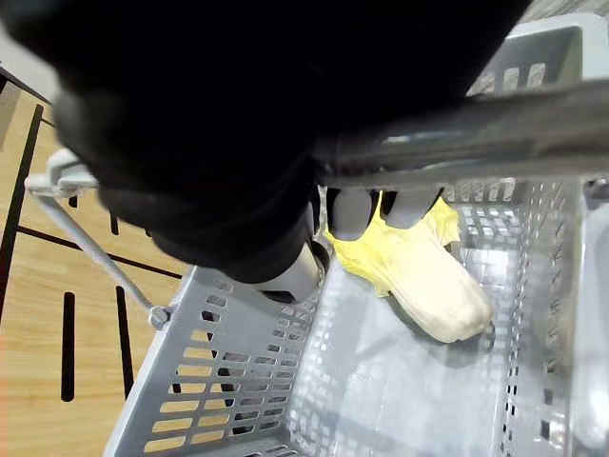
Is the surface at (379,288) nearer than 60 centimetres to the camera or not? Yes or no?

yes

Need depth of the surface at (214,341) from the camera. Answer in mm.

244 millimetres

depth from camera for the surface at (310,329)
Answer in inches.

13.9 inches

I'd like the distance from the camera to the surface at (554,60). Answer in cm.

16.3 centimetres

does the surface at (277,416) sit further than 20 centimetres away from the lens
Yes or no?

yes

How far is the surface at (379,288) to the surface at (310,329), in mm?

101 millimetres

